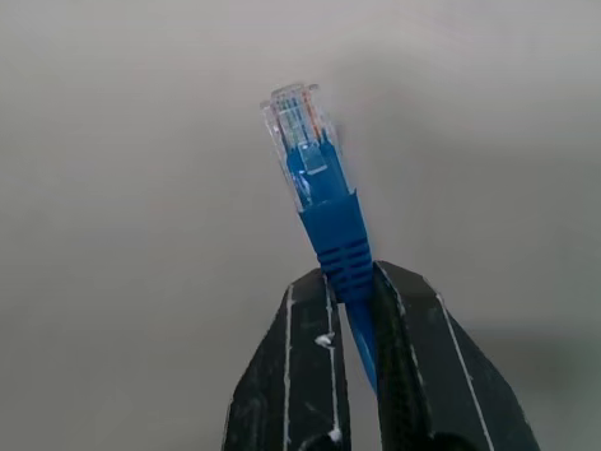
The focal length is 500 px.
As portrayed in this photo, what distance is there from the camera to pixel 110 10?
0.388 feet

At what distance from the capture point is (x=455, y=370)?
6.7 centimetres

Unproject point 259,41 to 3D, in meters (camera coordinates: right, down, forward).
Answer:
(-0.010, -0.043, 0.119)

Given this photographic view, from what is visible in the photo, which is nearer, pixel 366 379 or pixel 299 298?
pixel 299 298

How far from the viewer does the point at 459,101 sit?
4.72 inches

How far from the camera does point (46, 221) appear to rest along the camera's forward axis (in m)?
0.114

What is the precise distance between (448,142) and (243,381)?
77mm

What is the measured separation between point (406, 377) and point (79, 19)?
4.26 inches

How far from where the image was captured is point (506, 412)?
0.062 meters

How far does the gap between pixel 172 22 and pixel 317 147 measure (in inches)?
1.99

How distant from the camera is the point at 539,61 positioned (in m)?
0.122

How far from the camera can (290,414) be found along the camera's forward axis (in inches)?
2.41

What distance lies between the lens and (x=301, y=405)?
0.204 feet

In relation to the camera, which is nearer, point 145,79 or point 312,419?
point 312,419

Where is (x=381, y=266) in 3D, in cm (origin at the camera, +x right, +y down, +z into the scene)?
(1.5, 0.8, 9.1)
